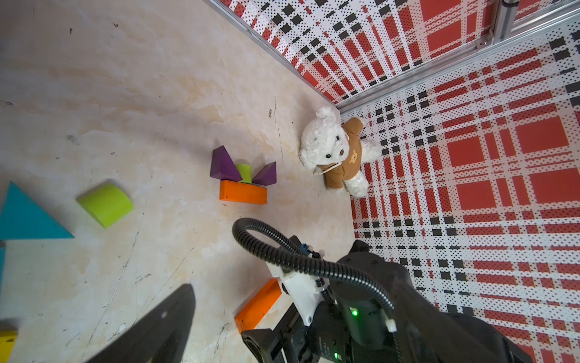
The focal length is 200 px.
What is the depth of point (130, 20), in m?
0.265
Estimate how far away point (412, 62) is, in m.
0.623
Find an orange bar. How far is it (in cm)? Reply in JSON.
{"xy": [243, 192], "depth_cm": 34.2}
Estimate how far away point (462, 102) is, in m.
0.590
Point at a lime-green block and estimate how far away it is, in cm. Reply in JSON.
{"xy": [105, 204], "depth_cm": 20.5}
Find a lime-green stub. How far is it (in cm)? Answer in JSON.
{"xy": [244, 172], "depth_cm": 35.3}
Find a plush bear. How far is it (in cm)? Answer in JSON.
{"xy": [337, 154], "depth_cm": 49.5}
